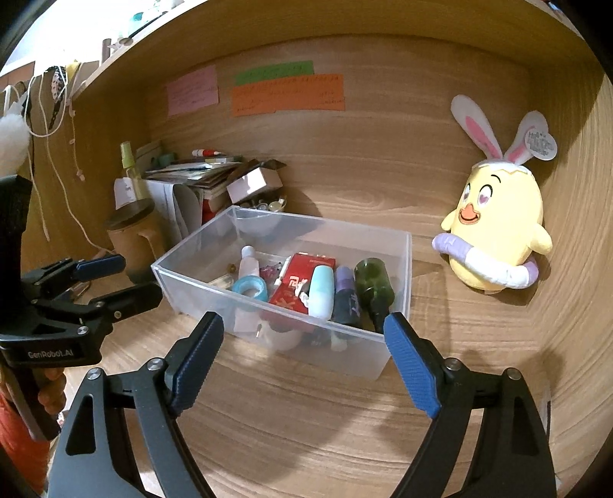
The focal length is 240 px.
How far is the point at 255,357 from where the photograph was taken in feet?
0.733

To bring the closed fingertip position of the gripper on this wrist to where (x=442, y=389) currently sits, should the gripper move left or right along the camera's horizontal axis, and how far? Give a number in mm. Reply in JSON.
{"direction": "right", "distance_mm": 46}

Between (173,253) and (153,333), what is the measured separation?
106 mm

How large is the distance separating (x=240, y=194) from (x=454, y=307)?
14.39 inches

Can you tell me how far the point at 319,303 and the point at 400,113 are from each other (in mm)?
306

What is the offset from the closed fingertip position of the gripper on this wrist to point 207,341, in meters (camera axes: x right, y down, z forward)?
(-0.042, 0.001, -0.037)

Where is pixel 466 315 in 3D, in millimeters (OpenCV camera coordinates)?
(207, 76, 239)

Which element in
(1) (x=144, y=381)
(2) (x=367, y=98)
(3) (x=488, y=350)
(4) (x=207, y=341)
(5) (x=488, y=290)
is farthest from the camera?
(2) (x=367, y=98)

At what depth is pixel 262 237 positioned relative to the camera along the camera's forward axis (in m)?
0.354

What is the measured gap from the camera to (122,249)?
278 mm

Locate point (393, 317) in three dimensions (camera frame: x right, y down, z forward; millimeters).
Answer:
(44, 30, 106)

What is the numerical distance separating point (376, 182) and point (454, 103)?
196mm

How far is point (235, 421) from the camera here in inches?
6.43

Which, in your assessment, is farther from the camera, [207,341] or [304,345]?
[304,345]

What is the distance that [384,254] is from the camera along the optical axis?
0.956ft

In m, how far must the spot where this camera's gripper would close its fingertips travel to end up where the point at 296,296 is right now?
0.125

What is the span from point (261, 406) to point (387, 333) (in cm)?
14.0

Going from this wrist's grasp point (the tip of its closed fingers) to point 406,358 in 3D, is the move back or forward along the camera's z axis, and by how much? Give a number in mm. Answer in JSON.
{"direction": "back", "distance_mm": 43}

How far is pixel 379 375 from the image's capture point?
0.642 feet

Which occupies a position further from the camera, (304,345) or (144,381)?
(304,345)

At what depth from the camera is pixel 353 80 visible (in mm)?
290

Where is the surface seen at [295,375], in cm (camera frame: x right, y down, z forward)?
(-0.6, 11.4, 20.4)

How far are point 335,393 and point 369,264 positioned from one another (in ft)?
0.488

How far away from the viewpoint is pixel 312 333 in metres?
0.177

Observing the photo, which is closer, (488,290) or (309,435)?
(309,435)

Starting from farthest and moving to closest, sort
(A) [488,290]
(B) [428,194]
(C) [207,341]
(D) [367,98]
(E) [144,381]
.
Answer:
(B) [428,194] > (D) [367,98] > (A) [488,290] > (C) [207,341] > (E) [144,381]

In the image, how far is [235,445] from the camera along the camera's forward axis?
0.471 ft
